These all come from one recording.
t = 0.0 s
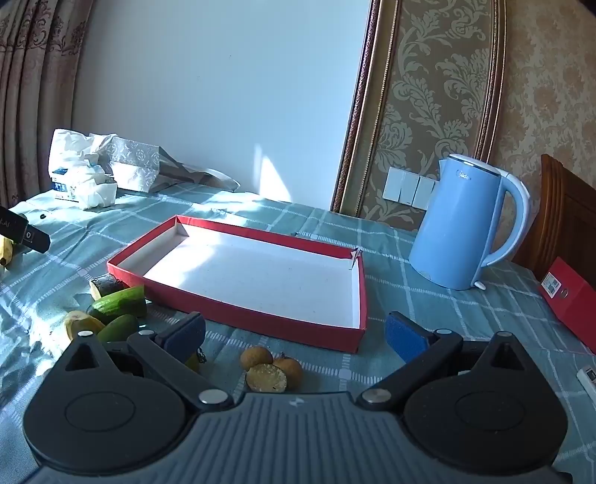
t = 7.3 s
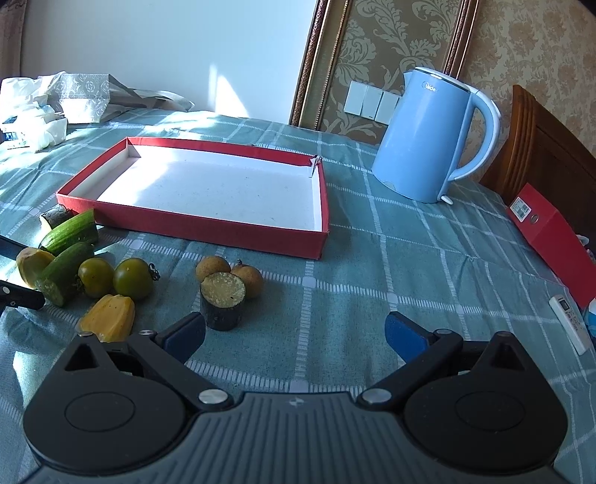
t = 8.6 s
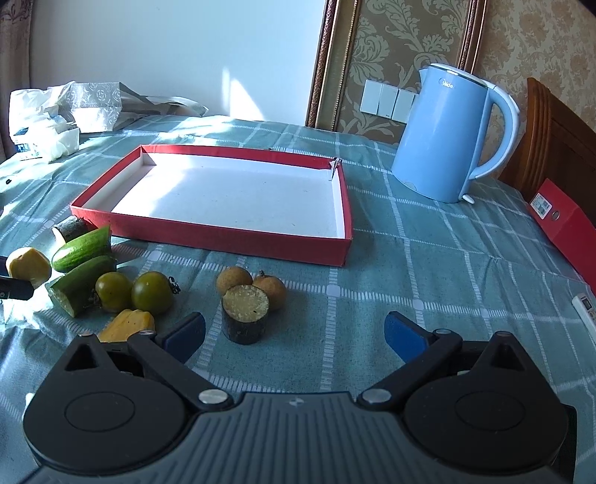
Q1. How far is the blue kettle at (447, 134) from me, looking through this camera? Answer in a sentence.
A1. From the look of it, the blue kettle at (447, 134) is 38.1 cm from the camera.

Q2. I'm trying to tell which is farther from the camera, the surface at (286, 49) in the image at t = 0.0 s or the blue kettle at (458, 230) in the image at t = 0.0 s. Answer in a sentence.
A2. When the surface at (286, 49) in the image at t = 0.0 s and the blue kettle at (458, 230) in the image at t = 0.0 s are compared by camera distance, the farther is the surface at (286, 49) in the image at t = 0.0 s.

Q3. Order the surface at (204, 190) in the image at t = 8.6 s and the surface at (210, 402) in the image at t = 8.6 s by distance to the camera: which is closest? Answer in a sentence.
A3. Between the surface at (204, 190) in the image at t = 8.6 s and the surface at (210, 402) in the image at t = 8.6 s, the one more in the foreground is the surface at (210, 402) in the image at t = 8.6 s.

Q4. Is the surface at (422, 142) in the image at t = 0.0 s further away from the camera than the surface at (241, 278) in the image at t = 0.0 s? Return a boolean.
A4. true

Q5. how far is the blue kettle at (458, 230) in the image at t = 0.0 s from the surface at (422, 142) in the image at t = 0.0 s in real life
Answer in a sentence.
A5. The distance separating the surface at (422, 142) in the image at t = 0.0 s and the blue kettle at (458, 230) in the image at t = 0.0 s is roughly 33.8 cm.

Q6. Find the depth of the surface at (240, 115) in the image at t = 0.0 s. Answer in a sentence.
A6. The z-distance from the camera to the surface at (240, 115) in the image at t = 0.0 s is 79.2 cm.

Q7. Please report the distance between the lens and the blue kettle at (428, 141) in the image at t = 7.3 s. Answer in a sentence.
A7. The blue kettle at (428, 141) in the image at t = 7.3 s is at a depth of 40.8 cm.

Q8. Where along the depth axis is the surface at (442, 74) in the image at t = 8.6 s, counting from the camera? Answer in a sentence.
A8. The surface at (442, 74) in the image at t = 8.6 s is at a depth of 33.7 cm.

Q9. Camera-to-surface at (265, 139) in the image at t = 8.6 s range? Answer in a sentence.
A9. The depth of the surface at (265, 139) in the image at t = 8.6 s is 52.6 cm.

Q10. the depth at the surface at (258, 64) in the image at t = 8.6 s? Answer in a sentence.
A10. Along the camera's viewing axis, the surface at (258, 64) in the image at t = 8.6 s is 65.5 cm out.

